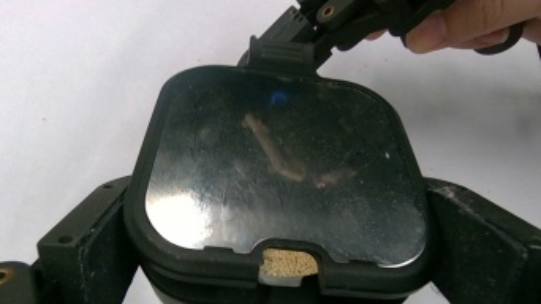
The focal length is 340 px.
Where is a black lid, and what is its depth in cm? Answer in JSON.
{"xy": [277, 168], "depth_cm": 8.0}
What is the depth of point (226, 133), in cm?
8.5
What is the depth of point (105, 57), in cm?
23.8
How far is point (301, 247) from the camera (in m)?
0.071
